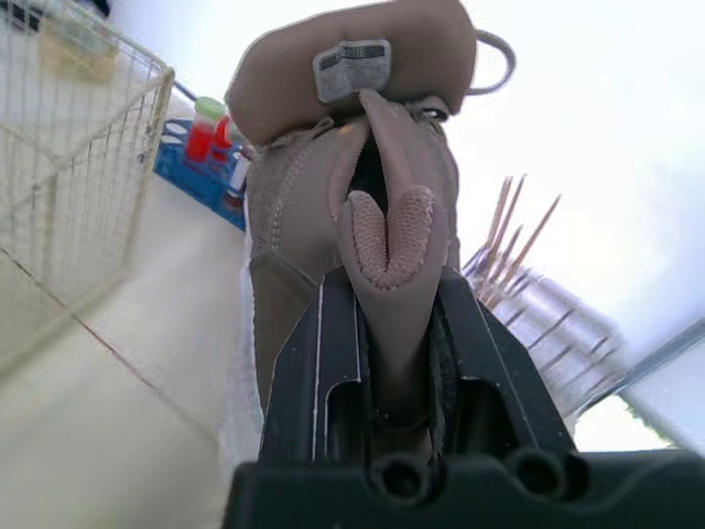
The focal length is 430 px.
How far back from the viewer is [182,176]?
1.822ft

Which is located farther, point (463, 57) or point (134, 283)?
point (134, 283)

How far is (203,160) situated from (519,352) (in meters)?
0.533

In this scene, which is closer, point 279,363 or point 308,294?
point 279,363

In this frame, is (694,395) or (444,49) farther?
(694,395)

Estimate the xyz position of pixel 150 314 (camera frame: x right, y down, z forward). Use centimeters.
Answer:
(-19.2, 4.8, 41.0)

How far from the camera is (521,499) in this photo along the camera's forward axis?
0.154 ft

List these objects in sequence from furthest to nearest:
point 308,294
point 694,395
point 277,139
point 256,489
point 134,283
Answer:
point 694,395
point 134,283
point 277,139
point 308,294
point 256,489

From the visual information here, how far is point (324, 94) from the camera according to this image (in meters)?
0.131

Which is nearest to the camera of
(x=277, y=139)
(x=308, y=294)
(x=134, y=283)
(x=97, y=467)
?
(x=308, y=294)

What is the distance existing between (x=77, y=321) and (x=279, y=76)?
344 mm

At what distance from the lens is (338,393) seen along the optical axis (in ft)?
0.202

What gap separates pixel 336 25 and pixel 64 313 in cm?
36.5

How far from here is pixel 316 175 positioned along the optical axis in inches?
4.47

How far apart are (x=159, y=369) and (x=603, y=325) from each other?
73.8 centimetres

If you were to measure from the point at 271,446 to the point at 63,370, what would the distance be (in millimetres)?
356

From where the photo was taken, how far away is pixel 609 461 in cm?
4.9

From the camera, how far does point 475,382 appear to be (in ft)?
0.206

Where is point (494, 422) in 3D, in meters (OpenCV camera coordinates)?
(0.021, 0.023, 0.062)

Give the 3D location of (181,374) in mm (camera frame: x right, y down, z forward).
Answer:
(-150, 97, 380)

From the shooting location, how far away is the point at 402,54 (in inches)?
4.99

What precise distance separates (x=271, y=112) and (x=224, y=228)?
1.464 ft

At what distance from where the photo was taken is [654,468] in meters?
0.048
